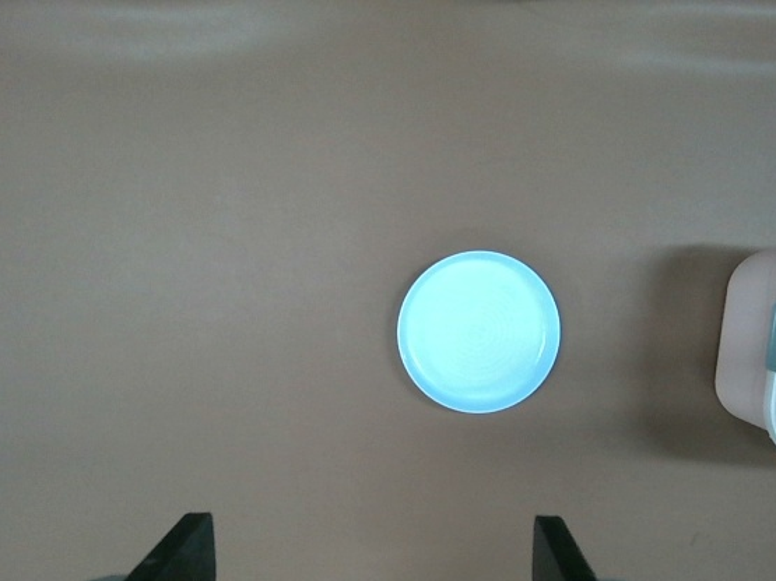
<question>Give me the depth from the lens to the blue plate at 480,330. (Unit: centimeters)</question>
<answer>Maybe 63 centimeters.</answer>
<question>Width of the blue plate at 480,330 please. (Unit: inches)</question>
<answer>Somewhere near 7 inches.</answer>
